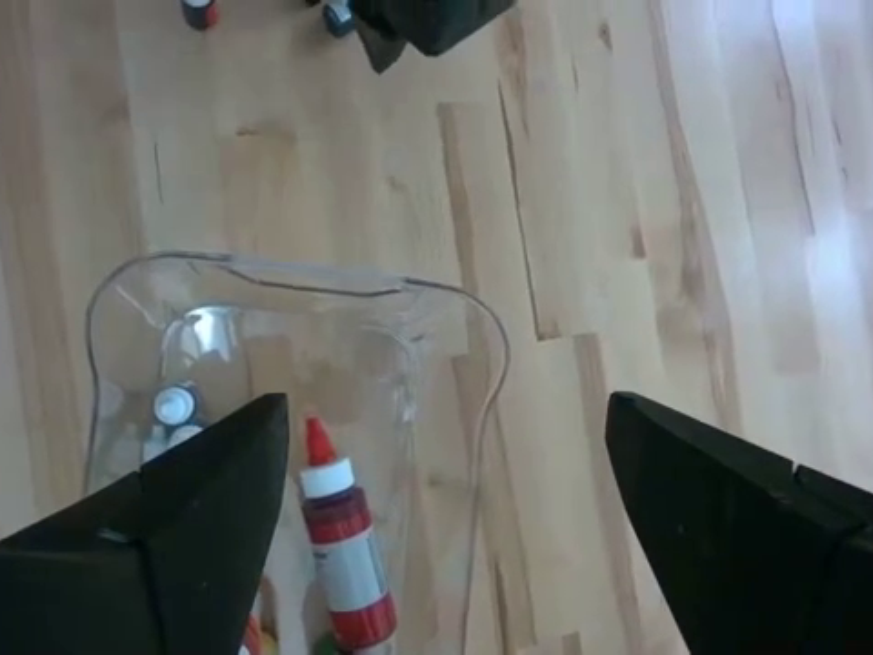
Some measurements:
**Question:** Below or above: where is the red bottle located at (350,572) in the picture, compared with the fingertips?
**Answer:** below

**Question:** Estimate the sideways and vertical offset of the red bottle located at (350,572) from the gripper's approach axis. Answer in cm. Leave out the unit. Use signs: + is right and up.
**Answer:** -3.9, -16.8

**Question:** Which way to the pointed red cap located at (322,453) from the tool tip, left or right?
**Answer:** left

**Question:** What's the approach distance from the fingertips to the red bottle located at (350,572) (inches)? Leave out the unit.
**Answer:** 5.5

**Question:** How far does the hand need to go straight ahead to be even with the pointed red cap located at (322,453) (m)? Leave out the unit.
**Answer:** 0.172

